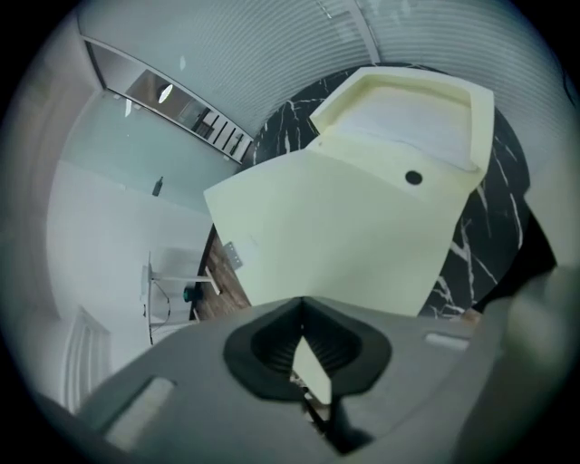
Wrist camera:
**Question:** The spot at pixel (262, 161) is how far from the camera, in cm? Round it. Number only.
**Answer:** 43

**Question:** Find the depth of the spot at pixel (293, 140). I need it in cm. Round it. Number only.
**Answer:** 37

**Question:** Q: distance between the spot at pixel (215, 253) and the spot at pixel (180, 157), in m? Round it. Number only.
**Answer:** 1.39

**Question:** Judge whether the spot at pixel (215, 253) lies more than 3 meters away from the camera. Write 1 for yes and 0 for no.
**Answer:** 0

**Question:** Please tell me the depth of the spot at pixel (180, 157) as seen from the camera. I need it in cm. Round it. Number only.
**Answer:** 127

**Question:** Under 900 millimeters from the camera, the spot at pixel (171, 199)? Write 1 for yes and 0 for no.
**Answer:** 0

